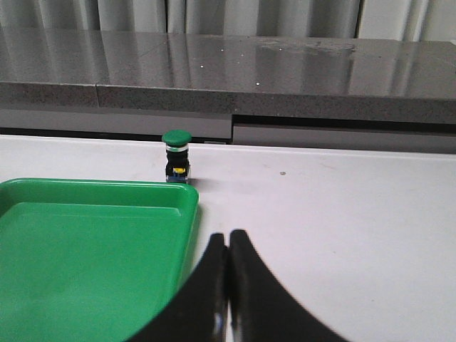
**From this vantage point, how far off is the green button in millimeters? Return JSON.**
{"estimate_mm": 445}

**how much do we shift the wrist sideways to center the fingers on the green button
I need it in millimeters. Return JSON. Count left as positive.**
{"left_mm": 68}

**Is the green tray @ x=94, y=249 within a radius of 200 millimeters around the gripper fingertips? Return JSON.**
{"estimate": false}

